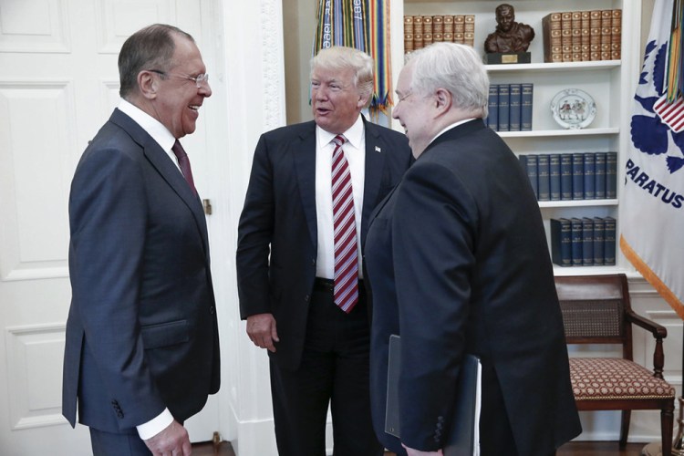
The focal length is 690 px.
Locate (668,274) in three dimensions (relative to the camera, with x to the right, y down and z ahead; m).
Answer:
(1.50, 0.21, 3.18)

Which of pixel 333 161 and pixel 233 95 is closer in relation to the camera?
pixel 333 161

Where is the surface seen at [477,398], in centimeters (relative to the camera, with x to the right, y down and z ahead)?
(28, 35, 143)

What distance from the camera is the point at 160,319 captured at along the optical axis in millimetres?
1564

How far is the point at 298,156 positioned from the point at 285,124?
36.8 inches

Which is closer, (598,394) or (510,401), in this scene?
(510,401)

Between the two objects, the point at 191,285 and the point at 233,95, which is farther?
the point at 233,95

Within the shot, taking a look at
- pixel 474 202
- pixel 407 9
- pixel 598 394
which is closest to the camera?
pixel 474 202

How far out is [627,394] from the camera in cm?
307

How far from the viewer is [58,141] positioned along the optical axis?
10.2 ft

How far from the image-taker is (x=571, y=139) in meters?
3.70

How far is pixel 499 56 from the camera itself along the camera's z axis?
3.48 meters

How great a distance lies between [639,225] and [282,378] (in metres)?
1.92

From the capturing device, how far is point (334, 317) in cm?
229

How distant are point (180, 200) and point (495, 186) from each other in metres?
0.72

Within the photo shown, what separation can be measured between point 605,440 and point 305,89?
2385 millimetres

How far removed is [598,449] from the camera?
350 centimetres

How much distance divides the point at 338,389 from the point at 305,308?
1.04 ft

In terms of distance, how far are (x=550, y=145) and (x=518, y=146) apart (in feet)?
0.57

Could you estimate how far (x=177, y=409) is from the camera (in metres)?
1.64

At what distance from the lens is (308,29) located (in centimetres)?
351

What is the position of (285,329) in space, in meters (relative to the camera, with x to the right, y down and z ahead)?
(-0.19, 0.34, 2.34)

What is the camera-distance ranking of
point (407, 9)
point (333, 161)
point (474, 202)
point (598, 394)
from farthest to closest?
point (407, 9), point (598, 394), point (333, 161), point (474, 202)
